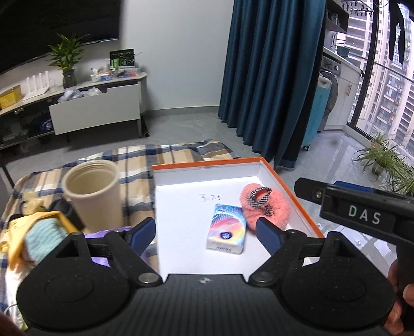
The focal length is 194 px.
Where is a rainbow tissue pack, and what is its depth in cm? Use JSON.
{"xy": [227, 227], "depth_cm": 26.6}
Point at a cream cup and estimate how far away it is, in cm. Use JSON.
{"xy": [93, 193], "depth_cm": 20.4}
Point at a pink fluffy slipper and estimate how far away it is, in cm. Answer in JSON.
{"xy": [269, 207], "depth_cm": 27.5}
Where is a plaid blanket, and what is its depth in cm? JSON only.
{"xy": [145, 160], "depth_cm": 43.5}
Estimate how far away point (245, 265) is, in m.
0.244
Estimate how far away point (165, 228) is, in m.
0.295
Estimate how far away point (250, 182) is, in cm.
39.4
